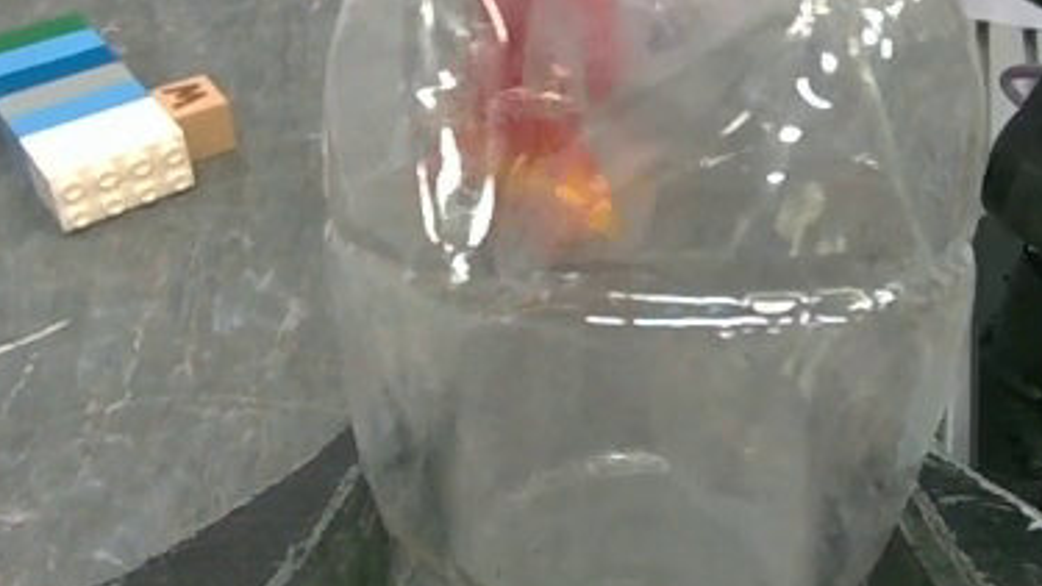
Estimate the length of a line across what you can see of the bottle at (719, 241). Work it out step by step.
Actual size ≈ 4.9 cm
Edge pixels: (329, 241), (968, 241)
Size in pixels = 968 - 329 = 639 px
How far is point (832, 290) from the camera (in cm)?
8.4
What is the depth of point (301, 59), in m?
0.680
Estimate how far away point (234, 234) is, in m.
0.563
